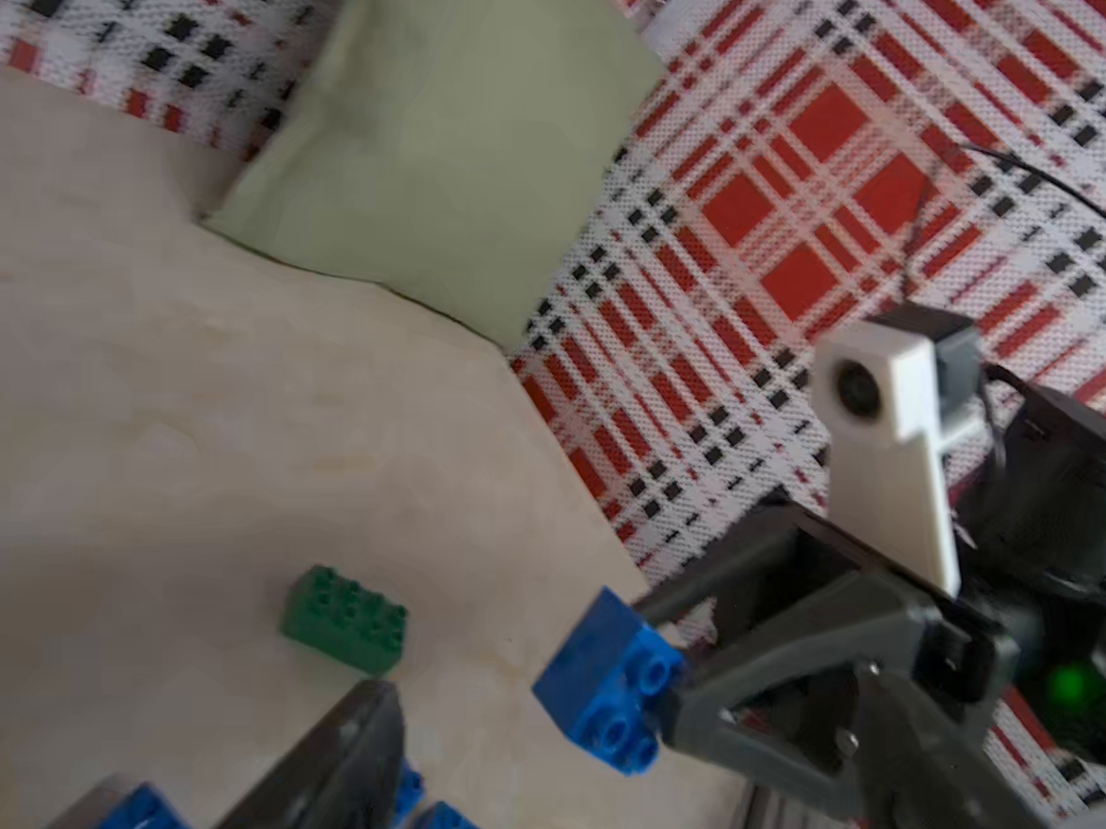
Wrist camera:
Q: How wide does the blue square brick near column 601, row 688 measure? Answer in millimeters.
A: About 29 mm, judging by the image.
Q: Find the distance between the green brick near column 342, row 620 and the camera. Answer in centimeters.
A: About 33.9 cm from the camera.
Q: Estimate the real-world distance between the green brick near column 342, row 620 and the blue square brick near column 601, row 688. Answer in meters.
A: Best guess: 0.240 m.
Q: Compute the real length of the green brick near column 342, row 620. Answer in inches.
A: 2.5 in end to end.
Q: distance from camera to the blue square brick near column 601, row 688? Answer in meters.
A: Around 0.156 m.
